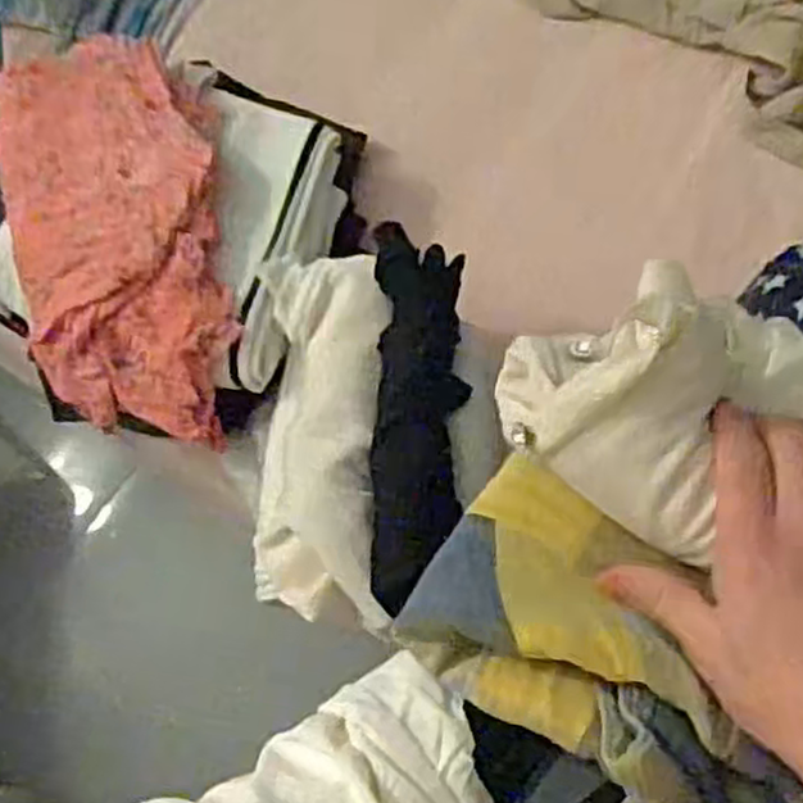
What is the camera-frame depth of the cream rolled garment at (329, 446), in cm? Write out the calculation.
Opposite edges: (322, 259), (327, 624)
True span across the view: about 29.3 cm
Span in pixels = sqrt((327 - 322)^2 + (624 - 259)^2) = 365 px
Focal length: about 980 px
Distance from the camera = focal length * true span / span in pixels = 980 * 29.3 / 365 = 78.7 cm
